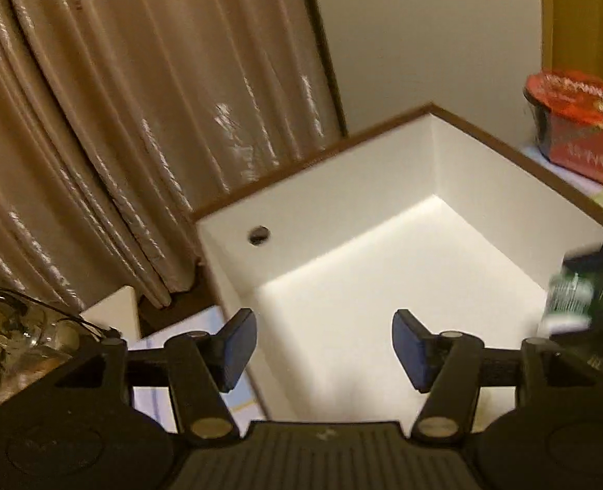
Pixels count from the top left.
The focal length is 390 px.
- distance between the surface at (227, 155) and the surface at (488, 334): 42.8 in
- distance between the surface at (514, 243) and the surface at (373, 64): 28.4 in
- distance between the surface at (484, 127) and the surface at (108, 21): 37.3 in
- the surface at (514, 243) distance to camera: 12.0 in
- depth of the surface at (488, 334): 11.1 in
